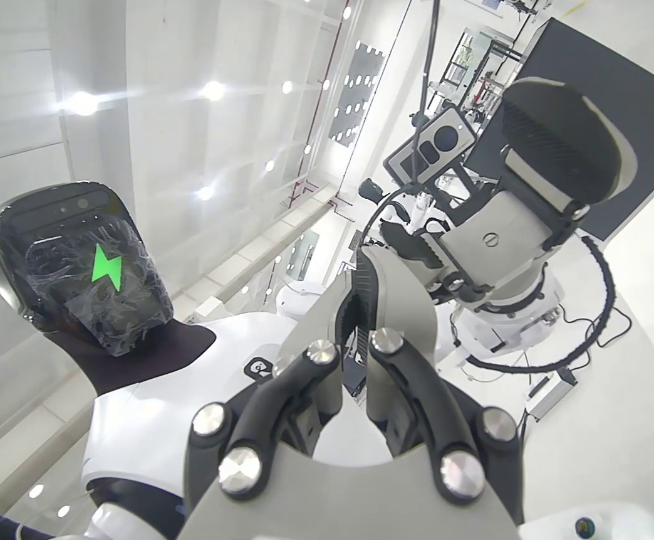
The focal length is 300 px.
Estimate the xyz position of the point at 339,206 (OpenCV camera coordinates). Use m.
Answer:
(0.407, -1.476, 6.888)

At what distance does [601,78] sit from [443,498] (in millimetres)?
1706

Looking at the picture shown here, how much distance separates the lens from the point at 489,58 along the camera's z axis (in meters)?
4.095

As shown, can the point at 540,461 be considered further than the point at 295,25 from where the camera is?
No

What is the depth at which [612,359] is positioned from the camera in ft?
3.709

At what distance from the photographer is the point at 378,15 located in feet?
16.969

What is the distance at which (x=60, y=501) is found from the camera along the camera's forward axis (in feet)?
10.339

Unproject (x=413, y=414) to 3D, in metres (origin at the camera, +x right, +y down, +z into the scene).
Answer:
(0.022, 0.036, 0.072)

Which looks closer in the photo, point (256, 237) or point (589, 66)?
point (589, 66)

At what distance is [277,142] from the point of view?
5.266 meters

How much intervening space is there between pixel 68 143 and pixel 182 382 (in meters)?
3.562

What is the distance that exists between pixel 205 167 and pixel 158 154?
731 mm

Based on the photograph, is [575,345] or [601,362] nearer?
[601,362]

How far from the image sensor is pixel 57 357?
3.305m

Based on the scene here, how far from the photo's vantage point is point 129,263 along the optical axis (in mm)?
403

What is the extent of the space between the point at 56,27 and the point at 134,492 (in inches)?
138.44

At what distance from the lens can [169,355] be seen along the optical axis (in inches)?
15.75

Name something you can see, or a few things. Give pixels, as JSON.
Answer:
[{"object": "strap", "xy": [428, 46]}]
